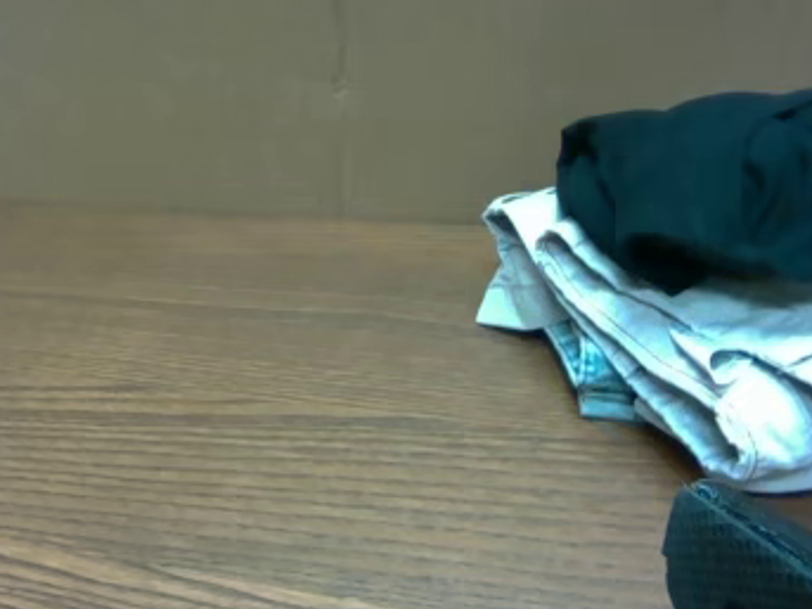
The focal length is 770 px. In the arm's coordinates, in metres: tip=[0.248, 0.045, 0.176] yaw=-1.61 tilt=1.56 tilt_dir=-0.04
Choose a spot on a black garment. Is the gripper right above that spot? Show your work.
Black garment: pixel (742, 183)
Spot straight below the gripper: below the image
Gap right in the image ≈ 0.194 m
Gap up in the image ≈ 0.253 m
Image right, in the arm's axes = (cos(yaw), sin(yaw)) = (cos(-1.61), sin(-1.61)) = (-0.039, -0.999)
Image up, in the arm's axes = (-sin(yaw), cos(yaw)) = (0.999, -0.039)
Move = gap right × image right + gap up × image up = 0.194 × (-0.039, -0.999) + 0.253 × (0.999, -0.039) = (0.245, -0.204) m
Target = tip + move = (0.248, 0.045) + (0.245, -0.204) = (0.493, -0.159) m
Length of the move = √(0.245² + (-0.204)²) = 0.319 m
Lined up (within 0.02 m)? 0.319 ≥ 0.02, so no
